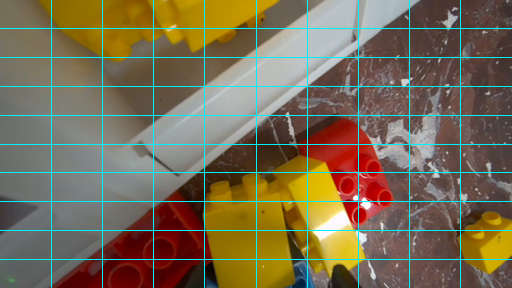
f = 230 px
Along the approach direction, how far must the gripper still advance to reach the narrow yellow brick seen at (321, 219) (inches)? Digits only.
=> 0.6
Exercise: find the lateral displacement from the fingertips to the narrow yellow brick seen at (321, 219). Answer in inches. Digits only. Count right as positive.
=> +1.0
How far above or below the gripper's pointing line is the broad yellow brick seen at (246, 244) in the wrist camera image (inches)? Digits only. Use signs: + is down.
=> -0.4
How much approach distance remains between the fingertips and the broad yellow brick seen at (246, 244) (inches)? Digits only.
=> 0.3
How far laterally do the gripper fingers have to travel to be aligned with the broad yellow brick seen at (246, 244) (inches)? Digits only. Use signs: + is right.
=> -0.3
